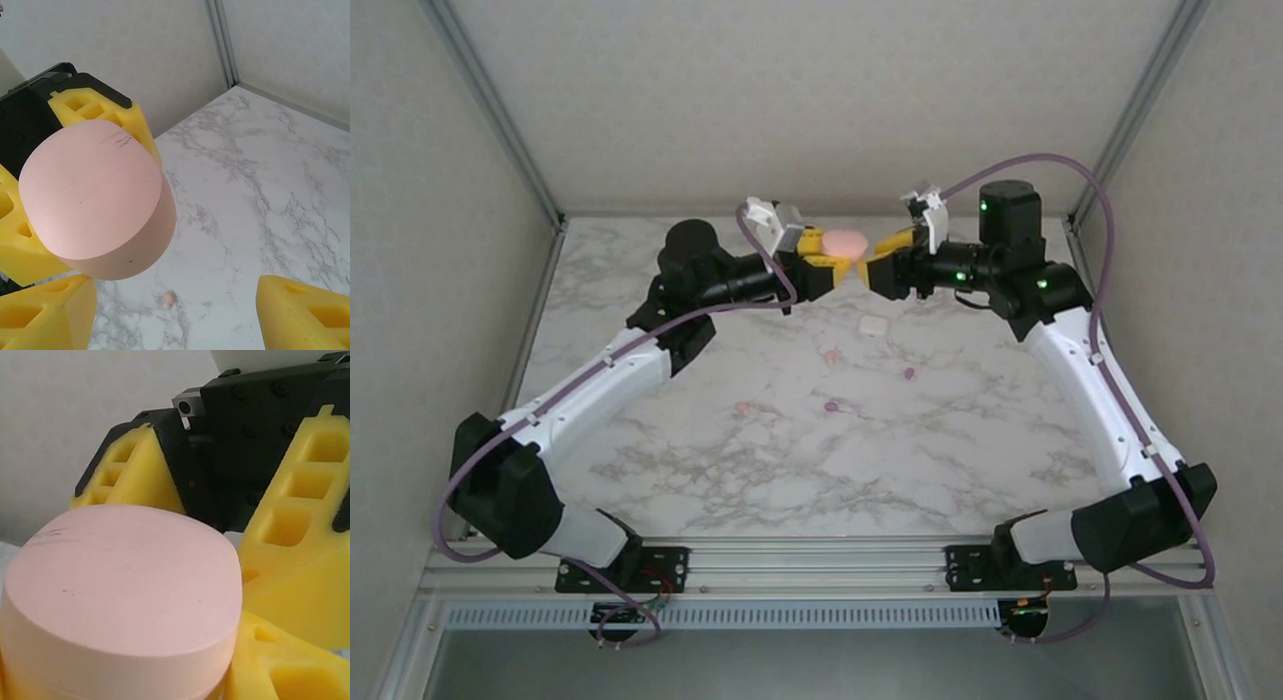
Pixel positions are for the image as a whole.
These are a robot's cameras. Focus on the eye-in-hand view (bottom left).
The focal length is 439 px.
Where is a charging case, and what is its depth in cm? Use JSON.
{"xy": [122, 624], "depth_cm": 5.9}
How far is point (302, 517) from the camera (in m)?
0.10
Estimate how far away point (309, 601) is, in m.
0.10
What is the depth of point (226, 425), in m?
0.17
